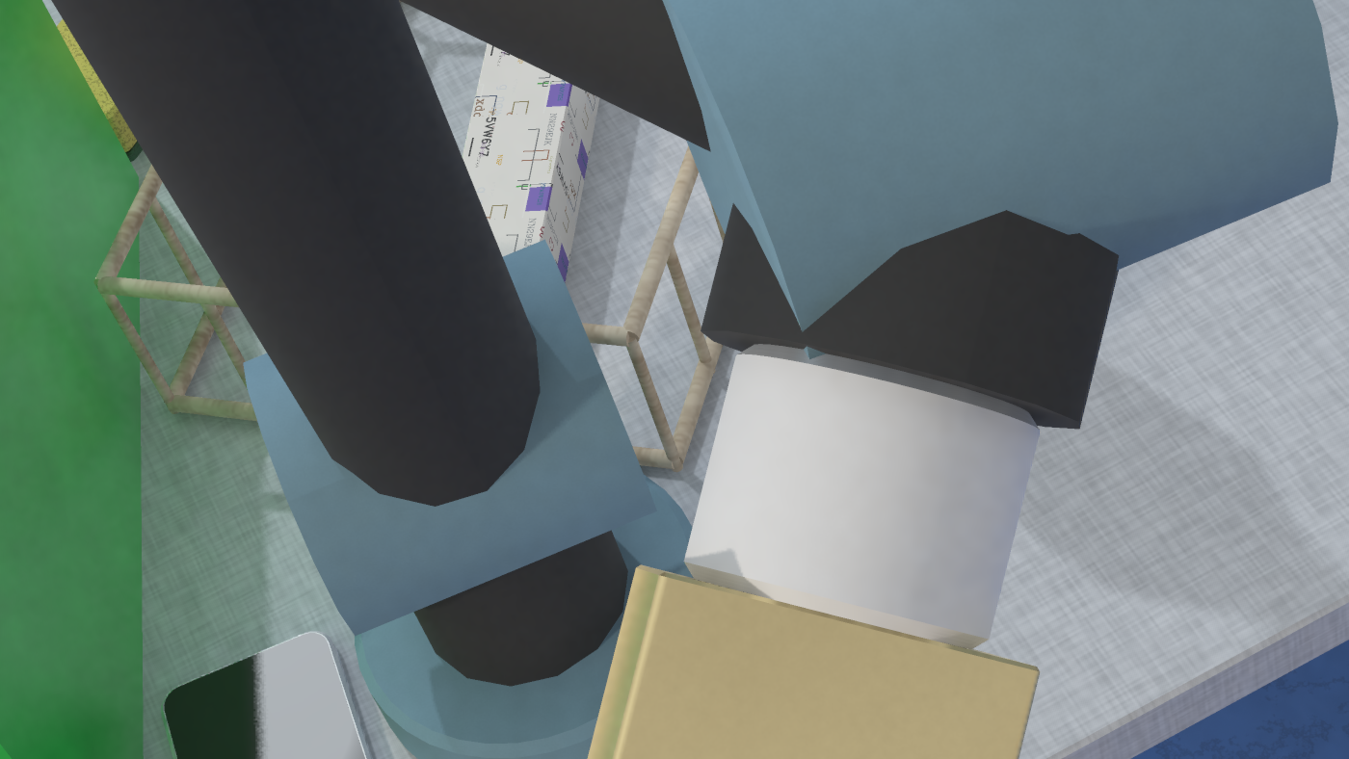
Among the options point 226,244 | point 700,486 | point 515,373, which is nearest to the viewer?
point 226,244

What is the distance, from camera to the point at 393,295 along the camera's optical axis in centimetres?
84.8

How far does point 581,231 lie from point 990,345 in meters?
0.716

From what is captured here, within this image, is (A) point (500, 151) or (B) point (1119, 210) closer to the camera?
(B) point (1119, 210)

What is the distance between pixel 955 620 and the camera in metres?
0.578

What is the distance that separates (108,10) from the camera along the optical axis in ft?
2.284

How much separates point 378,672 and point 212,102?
0.419 metres

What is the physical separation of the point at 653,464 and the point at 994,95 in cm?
63.2

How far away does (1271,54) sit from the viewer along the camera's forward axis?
0.563 meters

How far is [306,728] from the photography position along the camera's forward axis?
44.59 inches

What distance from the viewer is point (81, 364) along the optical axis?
3.911ft

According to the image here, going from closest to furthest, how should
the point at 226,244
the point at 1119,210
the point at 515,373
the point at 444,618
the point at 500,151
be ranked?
the point at 1119,210 < the point at 226,244 < the point at 515,373 < the point at 444,618 < the point at 500,151

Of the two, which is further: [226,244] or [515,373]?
[515,373]

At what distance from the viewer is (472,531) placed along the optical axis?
0.994 meters

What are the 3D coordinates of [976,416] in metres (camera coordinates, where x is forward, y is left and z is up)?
(0.576, -0.061, -0.007)

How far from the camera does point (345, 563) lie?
3.238 feet

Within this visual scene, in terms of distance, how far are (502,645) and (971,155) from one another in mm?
545

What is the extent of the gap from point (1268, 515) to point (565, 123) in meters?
0.360

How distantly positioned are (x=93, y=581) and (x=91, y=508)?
1.35 inches

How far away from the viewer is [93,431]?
118.8cm

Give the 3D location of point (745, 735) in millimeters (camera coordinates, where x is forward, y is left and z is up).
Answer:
(573, -14, -71)

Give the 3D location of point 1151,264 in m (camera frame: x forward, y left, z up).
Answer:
(1.194, -0.200, 0.048)
